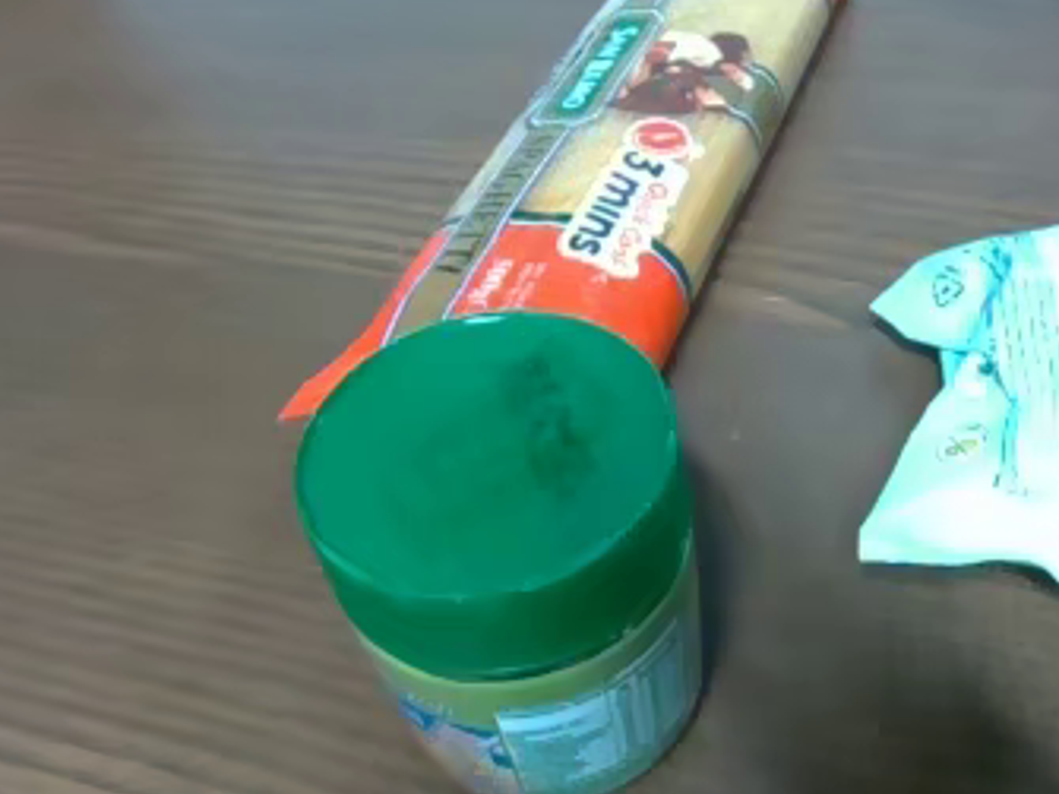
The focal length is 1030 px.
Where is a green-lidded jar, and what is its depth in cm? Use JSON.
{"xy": [491, 460], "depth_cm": 17.1}
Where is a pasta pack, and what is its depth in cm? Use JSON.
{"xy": [589, 219], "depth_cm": 28.8}
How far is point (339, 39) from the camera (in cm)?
43.8
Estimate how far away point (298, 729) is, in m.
0.233
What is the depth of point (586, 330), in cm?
18.8
